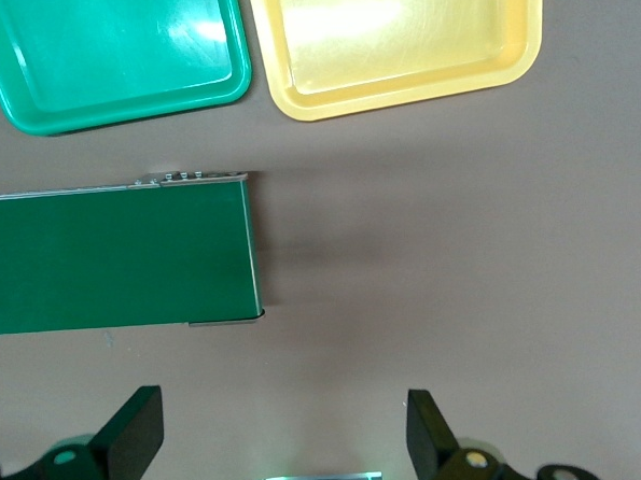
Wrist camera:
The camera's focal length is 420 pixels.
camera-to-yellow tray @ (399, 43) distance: 42.3 cm.
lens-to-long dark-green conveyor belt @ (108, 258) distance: 42.0 cm.
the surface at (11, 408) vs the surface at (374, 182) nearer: The surface at (374, 182).
